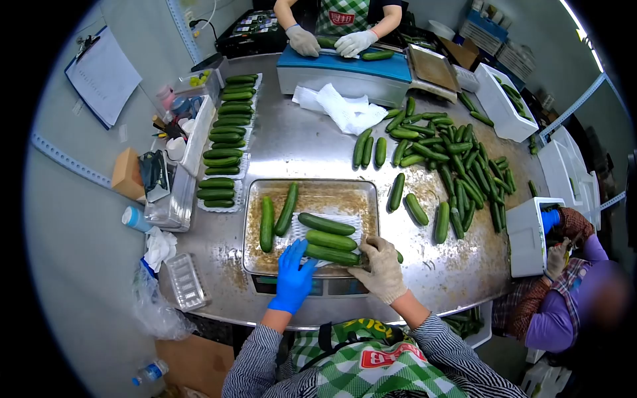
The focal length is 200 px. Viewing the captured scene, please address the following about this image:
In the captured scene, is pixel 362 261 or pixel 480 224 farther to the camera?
pixel 480 224

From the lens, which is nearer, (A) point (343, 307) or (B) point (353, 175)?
(A) point (343, 307)

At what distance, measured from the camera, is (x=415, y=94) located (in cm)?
83.1

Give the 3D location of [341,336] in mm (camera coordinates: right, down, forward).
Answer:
(22, 315, 398)

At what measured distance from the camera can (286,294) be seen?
0.384 metres

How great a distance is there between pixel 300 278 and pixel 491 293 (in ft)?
2.426

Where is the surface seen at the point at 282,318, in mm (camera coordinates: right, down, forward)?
(-104, 244, 366)

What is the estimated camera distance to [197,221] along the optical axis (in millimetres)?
585

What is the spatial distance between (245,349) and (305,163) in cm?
55.7

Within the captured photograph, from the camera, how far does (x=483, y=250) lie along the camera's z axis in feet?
1.995

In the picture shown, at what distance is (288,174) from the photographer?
0.642 meters

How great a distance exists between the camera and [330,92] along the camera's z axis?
2.154 ft

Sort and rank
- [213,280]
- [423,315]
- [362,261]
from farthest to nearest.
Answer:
1. [213,280]
2. [362,261]
3. [423,315]

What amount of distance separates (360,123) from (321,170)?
237 millimetres

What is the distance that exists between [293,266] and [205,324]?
498mm

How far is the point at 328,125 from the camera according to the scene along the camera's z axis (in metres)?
0.711

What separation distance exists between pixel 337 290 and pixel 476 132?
970mm

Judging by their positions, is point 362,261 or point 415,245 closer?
point 362,261

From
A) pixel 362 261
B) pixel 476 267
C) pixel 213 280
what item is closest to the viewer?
pixel 362 261

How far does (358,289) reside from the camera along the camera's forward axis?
496 mm

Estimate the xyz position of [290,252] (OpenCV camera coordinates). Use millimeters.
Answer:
(-90, 108, 415)

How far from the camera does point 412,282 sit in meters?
0.559

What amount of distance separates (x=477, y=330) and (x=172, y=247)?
1413 mm
